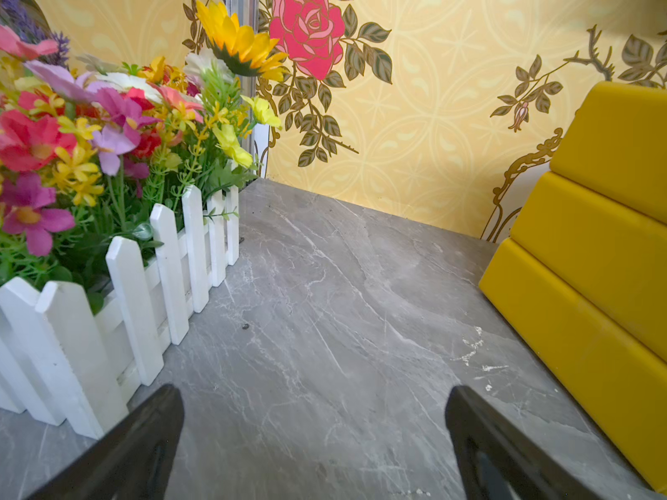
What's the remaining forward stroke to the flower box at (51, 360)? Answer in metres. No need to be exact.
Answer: Around 0.03m to go.
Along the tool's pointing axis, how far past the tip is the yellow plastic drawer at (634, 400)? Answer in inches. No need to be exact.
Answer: About 3in, forward only.
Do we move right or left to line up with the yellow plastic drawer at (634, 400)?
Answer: My answer: right.
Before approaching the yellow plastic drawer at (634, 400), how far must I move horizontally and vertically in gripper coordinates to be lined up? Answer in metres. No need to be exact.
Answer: The sideways and vertical offset from the gripper's axis to the yellow plastic drawer at (634, 400) is 0.24m to the right and 0.10m down.
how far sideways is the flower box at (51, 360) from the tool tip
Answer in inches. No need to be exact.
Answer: For the flower box at (51, 360): 5in to the left.
